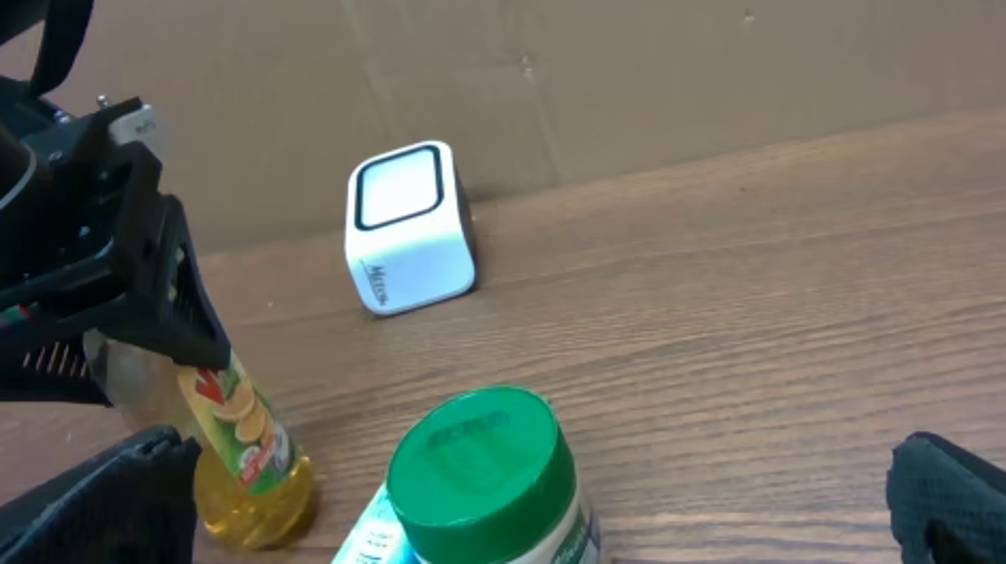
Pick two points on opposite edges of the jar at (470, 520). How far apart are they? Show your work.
True span ≈ 6.1 cm
Edge pixels: (410, 545), (577, 479)
Apparent span = √((577 − 410)² + (545 − 479)²) = 180 px
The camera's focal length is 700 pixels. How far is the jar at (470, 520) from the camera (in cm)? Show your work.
Depth = focal length × true span / apparent span = 700 × 6.1 / 180 = 23.7 cm
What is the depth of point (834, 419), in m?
0.323
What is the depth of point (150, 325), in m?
0.252
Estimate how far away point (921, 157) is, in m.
0.518
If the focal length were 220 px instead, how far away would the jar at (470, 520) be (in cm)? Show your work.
Depth = focal length × true span / apparent span = 220 × 6.1 / 180 = 7.5 cm
